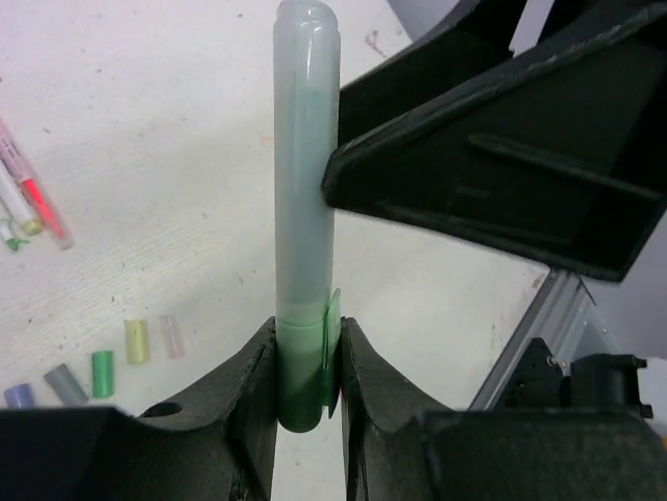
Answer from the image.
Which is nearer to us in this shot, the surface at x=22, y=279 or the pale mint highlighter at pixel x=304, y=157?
That's the pale mint highlighter at pixel x=304, y=157.
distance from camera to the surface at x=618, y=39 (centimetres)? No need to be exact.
The camera is 8 centimetres from the surface at x=618, y=39.
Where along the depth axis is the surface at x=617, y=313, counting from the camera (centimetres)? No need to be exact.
70 centimetres or so.
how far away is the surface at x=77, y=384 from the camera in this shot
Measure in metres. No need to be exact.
The depth is 0.27 metres.
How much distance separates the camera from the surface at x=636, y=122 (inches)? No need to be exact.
Maybe 4 inches.
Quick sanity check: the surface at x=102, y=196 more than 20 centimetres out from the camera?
yes
